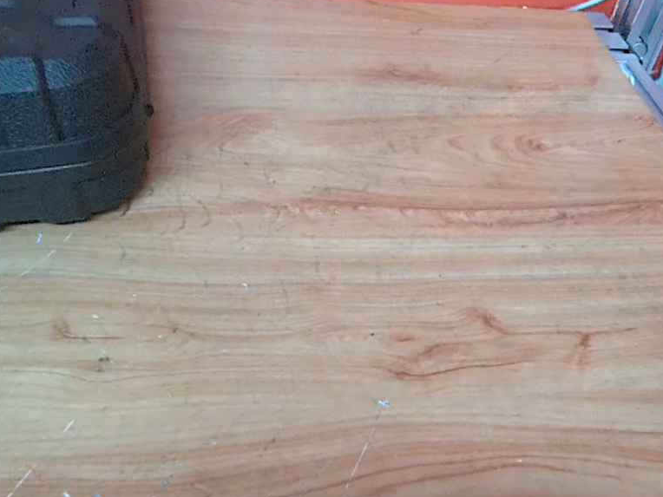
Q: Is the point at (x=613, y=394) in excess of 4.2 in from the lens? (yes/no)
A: Yes.
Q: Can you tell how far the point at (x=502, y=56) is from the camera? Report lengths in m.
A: That's 0.377 m.
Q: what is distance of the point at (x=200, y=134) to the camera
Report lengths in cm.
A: Somewhere near 30.4 cm.
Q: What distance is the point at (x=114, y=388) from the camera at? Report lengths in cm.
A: The depth is 20.4 cm.
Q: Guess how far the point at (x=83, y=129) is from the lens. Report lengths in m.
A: It's 0.223 m away.
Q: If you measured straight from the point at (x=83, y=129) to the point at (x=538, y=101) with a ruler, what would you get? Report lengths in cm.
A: That's roughly 24.9 cm.
